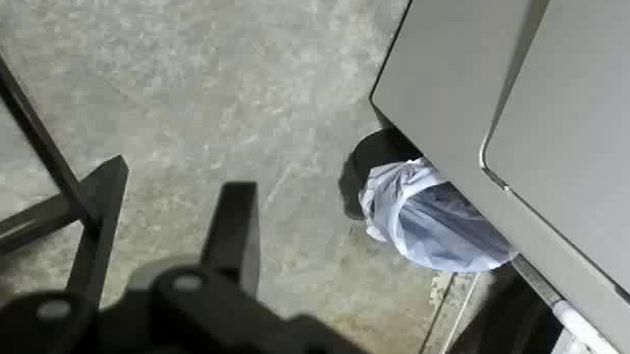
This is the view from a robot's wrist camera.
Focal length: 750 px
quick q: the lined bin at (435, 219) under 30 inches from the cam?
No
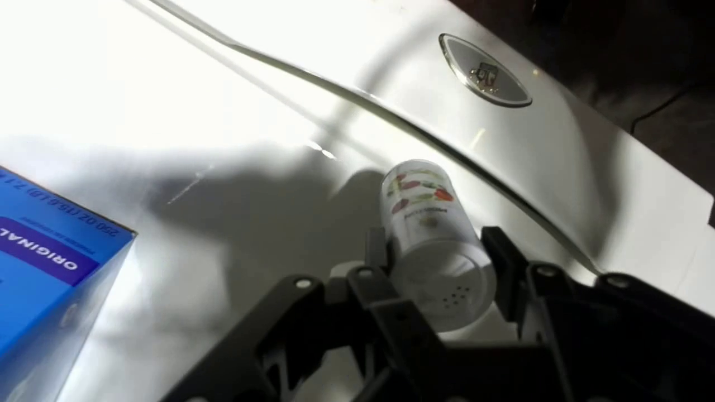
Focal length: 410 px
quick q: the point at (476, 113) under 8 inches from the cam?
No
